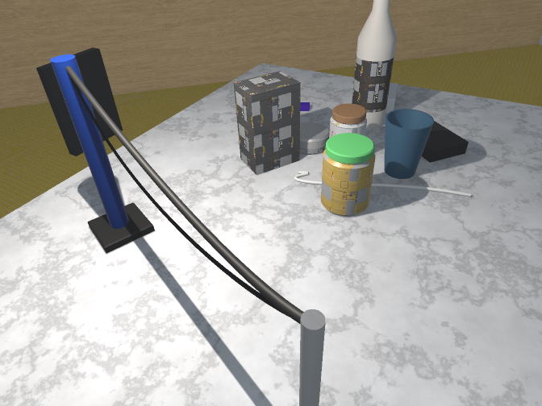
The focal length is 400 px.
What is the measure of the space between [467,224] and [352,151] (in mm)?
219

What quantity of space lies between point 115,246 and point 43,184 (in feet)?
6.953

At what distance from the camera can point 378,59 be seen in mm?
813

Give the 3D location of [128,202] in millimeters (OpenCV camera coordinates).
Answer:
(-257, -1, 722)

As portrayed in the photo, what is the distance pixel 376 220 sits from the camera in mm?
661

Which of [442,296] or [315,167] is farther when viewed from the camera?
[315,167]

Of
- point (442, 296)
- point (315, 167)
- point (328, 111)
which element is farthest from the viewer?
point (328, 111)

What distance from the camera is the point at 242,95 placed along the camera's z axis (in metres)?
0.711

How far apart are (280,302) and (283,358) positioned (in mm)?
246

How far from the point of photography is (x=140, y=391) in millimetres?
444

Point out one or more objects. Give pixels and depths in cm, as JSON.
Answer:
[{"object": "box", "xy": [268, 121], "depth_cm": 72.4}, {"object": "cup", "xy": [405, 141], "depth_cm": 69.4}, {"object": "jar", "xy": [347, 173], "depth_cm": 61.5}]

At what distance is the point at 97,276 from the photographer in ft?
1.909

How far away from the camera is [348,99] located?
3.406 feet

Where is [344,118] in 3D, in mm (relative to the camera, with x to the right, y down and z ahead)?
(136, -156, 745)

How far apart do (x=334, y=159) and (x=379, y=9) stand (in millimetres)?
362

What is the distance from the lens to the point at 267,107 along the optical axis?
70.7cm

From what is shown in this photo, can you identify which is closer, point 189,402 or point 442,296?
point 189,402

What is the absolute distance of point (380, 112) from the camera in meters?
0.888
